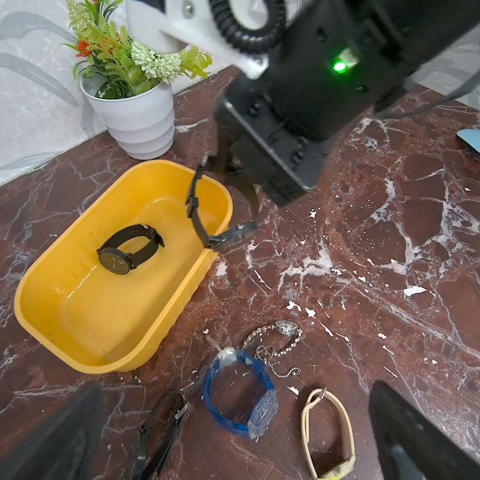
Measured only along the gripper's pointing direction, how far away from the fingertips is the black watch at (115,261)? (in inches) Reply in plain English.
Only counting the approach direction, the black watch at (115,261) is forward of the fingertip plane by 9 inches.

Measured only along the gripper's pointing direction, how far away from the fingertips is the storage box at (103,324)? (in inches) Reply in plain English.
Only counting the approach direction, the storage box at (103,324) is forward of the fingertip plane by 7 inches.

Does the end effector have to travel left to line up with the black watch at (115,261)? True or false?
True

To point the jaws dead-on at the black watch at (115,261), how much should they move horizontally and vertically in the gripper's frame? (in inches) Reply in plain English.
To line the gripper up with the black watch at (115,261) in its own frame, it should move 6 inches to the left and 3 inches down.

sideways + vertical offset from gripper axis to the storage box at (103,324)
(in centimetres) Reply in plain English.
Aligning the claw with the storage box at (103,324) in the gripper frame takes 16 centimetres to the left and 14 centimetres down.

